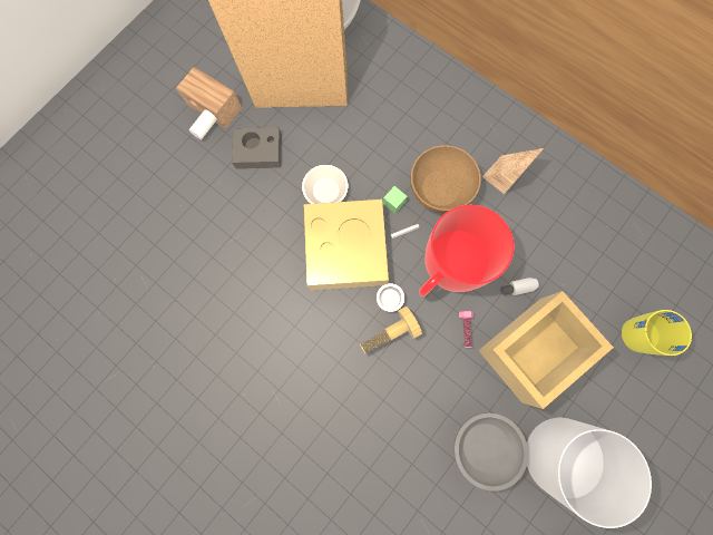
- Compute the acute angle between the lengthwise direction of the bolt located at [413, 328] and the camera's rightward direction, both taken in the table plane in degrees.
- 29°.
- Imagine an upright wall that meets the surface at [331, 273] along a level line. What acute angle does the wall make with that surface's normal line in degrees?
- 0°.
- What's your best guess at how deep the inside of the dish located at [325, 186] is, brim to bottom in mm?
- 15 millimeters.
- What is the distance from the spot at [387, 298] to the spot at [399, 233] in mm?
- 86 millimeters.
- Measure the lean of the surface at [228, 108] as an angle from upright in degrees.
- 1°.
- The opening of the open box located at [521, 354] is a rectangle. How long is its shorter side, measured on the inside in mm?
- 62 millimeters.
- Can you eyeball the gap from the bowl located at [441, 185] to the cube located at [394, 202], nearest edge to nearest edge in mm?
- 9 millimeters.
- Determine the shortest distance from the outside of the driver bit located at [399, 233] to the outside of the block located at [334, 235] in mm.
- 9 millimeters.
